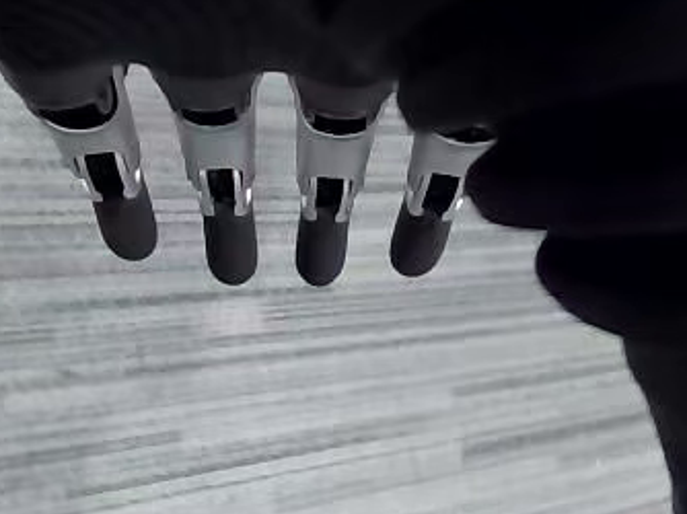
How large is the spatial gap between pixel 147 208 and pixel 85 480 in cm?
44.1

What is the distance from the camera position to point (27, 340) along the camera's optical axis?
538mm

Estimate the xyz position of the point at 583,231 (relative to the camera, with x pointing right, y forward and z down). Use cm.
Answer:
(2.9, 7.7, -0.3)

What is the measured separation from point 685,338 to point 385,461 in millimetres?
592

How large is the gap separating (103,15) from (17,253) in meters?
0.541

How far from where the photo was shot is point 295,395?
2.014 feet

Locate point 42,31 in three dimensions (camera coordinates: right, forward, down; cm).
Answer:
(-3.9, 8.6, -2.8)

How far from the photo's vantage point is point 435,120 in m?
0.083

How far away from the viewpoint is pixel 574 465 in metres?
0.722

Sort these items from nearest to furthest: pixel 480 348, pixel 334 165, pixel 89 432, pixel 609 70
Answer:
1. pixel 609 70
2. pixel 334 165
3. pixel 89 432
4. pixel 480 348

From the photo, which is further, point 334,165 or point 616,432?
point 616,432

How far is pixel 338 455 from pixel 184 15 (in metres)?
0.580

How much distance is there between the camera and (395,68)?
7.6 cm

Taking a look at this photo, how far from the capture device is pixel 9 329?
53.4cm

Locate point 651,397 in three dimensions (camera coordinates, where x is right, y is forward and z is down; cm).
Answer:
(4.6, 9.1, 2.1)

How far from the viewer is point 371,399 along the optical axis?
645 millimetres

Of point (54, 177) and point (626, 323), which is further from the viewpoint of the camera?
point (54, 177)

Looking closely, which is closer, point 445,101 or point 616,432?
point 445,101

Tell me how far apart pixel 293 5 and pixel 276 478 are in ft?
1.861

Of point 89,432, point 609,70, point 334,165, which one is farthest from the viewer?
point 89,432

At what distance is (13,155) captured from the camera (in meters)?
0.583

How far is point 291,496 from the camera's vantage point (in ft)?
1.908

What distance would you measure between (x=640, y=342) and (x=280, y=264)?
58.0 centimetres
